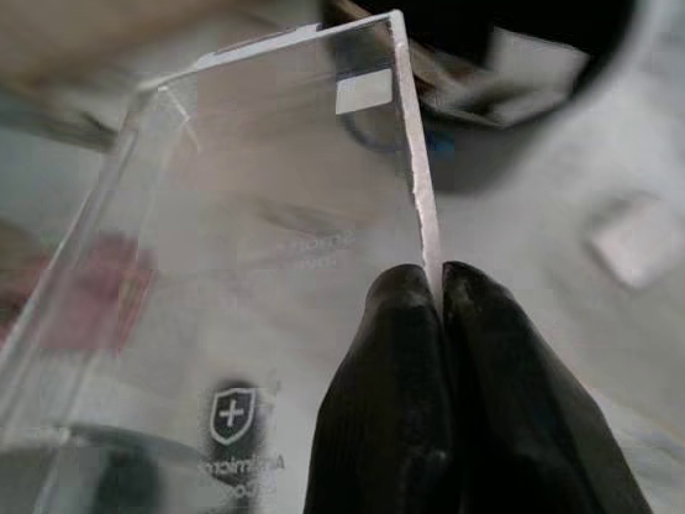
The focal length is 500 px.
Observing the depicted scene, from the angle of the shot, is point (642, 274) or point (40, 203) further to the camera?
point (40, 203)

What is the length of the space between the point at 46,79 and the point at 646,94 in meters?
0.943

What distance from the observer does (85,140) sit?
2.776ft

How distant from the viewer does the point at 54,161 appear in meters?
0.853

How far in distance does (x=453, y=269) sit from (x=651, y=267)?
2.293 feet

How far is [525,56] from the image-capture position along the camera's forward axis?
388 mm

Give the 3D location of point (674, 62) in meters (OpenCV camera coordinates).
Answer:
(0.514, -0.301, 0.754)

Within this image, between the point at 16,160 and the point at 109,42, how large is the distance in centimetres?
27.3

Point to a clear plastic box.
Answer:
(257, 236)

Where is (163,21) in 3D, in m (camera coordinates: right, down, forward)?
(-0.281, -0.370, 0.782)

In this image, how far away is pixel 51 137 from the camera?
860 mm

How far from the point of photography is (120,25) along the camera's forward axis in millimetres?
756

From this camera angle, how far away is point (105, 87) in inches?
33.61

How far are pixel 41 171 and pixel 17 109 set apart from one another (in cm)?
13.0

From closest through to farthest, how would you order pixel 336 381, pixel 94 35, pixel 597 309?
pixel 336 381
pixel 597 309
pixel 94 35

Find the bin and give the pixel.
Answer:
(479, 1)

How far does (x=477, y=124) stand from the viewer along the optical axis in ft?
1.426

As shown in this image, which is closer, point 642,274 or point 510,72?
point 510,72

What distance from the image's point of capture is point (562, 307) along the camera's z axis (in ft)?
2.186

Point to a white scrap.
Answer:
(638, 236)
